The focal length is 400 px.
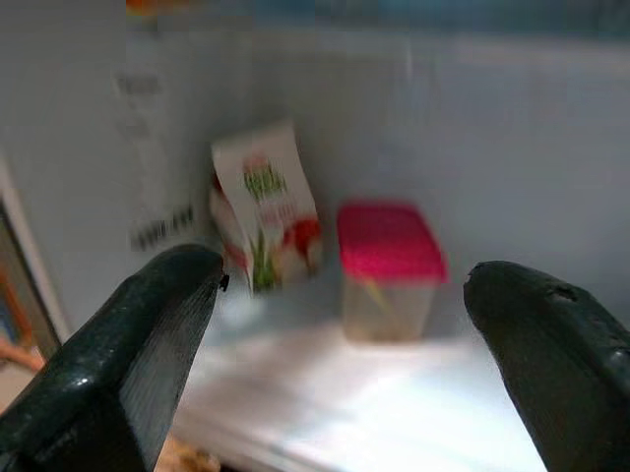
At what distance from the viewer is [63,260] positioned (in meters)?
0.22

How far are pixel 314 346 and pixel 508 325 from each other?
0.19 meters

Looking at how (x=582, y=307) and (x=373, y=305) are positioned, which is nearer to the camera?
(x=582, y=307)

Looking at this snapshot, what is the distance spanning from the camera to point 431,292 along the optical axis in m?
0.23

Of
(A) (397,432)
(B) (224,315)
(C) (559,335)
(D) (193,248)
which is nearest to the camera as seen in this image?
(C) (559,335)

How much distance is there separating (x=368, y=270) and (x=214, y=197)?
126 mm

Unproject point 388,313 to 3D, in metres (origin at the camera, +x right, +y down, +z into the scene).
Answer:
(0.044, 0.050, 0.240)

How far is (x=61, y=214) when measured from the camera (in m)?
0.21

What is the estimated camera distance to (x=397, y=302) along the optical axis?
0.770ft

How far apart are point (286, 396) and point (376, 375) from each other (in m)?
0.06

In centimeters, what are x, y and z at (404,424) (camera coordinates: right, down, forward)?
(4.9, 10.6, 21.8)

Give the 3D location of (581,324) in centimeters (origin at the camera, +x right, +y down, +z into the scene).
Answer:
(4.4, 1.5, 6.6)

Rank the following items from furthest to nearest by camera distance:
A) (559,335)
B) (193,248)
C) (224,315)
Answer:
1. (224,315)
2. (193,248)
3. (559,335)

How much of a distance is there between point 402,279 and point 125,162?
176 mm

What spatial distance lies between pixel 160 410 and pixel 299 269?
0.24 metres

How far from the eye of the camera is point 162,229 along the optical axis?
0.28 metres

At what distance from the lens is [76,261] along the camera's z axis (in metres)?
0.22

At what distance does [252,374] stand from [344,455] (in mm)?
71

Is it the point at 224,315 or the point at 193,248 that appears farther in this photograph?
the point at 224,315

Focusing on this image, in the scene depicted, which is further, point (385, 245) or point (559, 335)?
point (385, 245)

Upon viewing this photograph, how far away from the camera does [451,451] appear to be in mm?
205

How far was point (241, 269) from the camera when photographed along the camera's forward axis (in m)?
0.29

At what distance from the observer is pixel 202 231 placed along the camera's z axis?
31.3 centimetres
